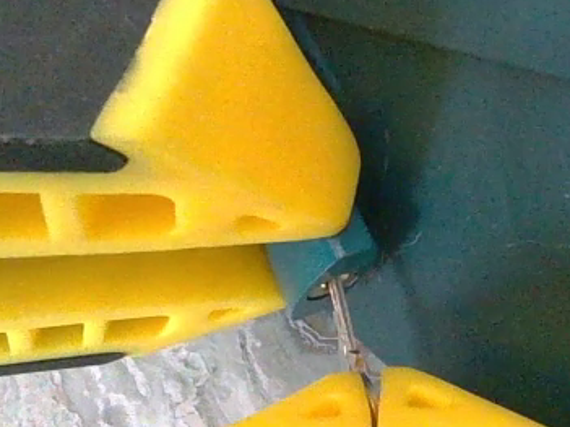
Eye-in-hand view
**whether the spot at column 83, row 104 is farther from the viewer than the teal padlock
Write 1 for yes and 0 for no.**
0

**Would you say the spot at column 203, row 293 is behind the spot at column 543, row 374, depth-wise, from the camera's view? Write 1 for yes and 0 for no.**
1

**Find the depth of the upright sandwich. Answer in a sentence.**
I don't see the upright sandwich anywhere in the frame.

